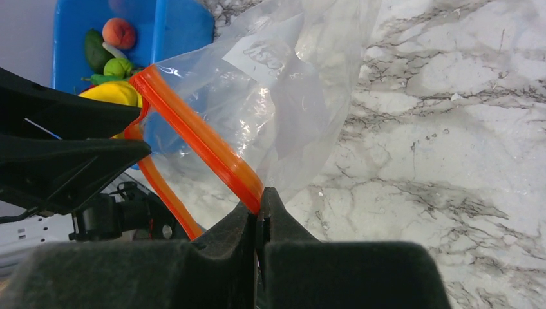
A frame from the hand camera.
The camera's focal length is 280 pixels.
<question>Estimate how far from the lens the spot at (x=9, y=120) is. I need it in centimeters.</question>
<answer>~20.8 centimeters</answer>
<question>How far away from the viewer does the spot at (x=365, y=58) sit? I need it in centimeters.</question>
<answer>~34.7 centimeters</answer>
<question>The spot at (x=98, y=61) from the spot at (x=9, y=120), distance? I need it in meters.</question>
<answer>~0.477 meters</answer>
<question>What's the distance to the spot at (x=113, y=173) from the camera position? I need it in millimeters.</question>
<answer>~221 millimeters</answer>
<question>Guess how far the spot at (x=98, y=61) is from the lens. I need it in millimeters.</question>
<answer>~607 millimeters</answer>
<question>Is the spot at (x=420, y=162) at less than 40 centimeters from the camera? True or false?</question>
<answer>true</answer>
